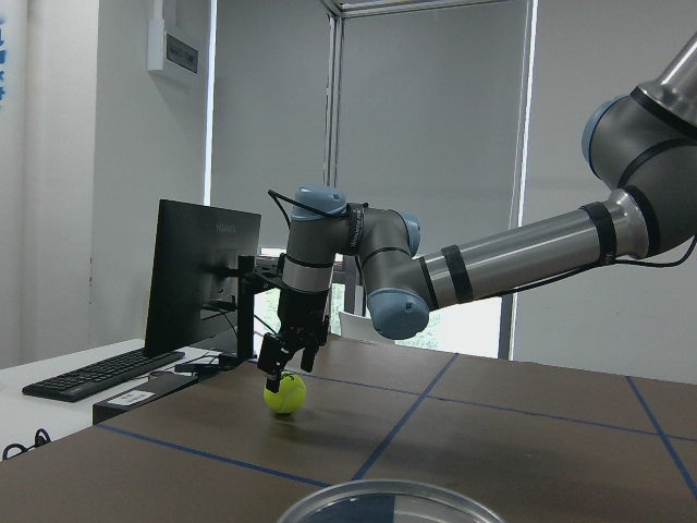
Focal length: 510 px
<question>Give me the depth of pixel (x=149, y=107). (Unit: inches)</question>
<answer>around 92.2 inches</answer>
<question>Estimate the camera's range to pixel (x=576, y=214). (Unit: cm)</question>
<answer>around 60.3 centimetres</answer>
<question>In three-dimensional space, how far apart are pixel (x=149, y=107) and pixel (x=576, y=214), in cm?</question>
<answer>around 221.0 centimetres</answer>
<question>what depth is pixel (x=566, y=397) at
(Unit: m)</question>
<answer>around 0.996 metres</answer>
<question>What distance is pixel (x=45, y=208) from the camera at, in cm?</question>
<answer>around 214.7 centimetres</answer>
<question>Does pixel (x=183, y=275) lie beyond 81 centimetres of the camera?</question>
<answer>yes</answer>
